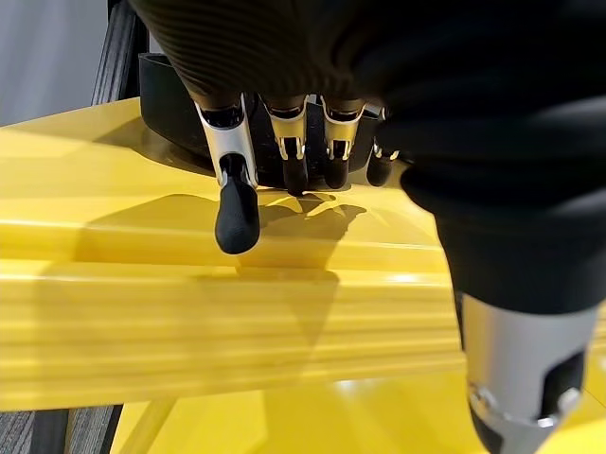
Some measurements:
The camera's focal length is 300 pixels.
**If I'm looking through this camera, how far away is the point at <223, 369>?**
~10.1 centimeters

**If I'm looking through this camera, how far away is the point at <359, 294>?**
~10.3 centimeters

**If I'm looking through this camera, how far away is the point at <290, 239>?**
~10.1 centimeters

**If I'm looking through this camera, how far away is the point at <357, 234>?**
~11.9 centimeters

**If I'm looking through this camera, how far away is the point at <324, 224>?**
~12.4 centimeters

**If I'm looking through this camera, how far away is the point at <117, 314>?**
~8.3 centimeters

